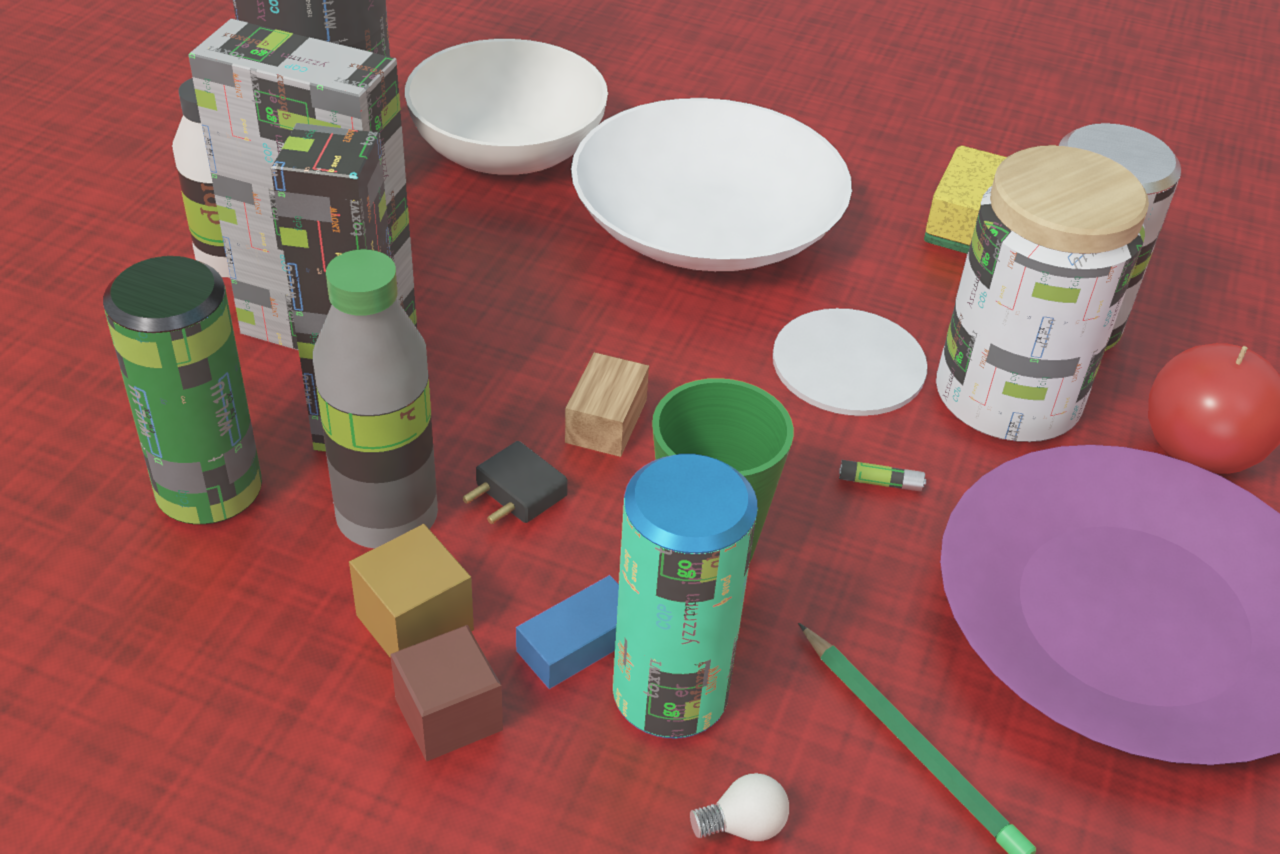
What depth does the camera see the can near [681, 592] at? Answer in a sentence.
In camera coordinates, the can near [681, 592] has a depth of 22.6 inches.
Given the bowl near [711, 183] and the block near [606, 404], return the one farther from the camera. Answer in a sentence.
Ranking the bowl near [711, 183] and the block near [606, 404] by depth, the farther comes out as the bowl.
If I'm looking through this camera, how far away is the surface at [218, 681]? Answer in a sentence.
The surface at [218, 681] lies at roughly 26.0 inches from the camera.
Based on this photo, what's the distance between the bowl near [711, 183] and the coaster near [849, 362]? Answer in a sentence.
The distance from the bowl near [711, 183] to the coaster near [849, 362] is 7.4 inches.
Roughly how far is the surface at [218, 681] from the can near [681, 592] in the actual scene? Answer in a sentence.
The surface at [218, 681] and the can near [681, 592] sit about 9.1 inches from each other.
